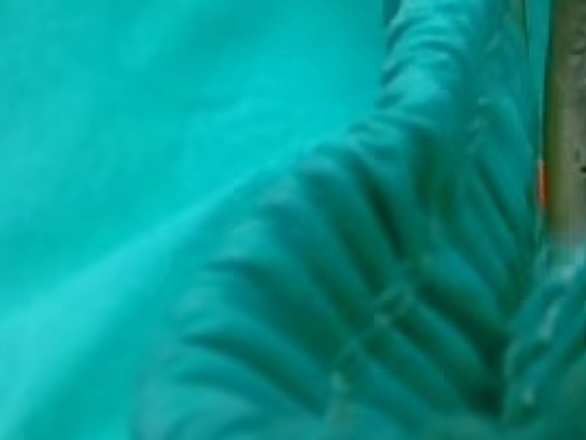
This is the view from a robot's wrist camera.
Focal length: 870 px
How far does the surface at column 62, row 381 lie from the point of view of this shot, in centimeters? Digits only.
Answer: 16.2
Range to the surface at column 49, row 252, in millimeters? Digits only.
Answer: 184
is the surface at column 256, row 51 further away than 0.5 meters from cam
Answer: no
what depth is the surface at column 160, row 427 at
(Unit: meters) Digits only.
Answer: 0.084
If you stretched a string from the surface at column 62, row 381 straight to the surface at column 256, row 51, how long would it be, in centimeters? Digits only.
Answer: 8.4
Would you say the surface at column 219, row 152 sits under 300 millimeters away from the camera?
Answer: yes
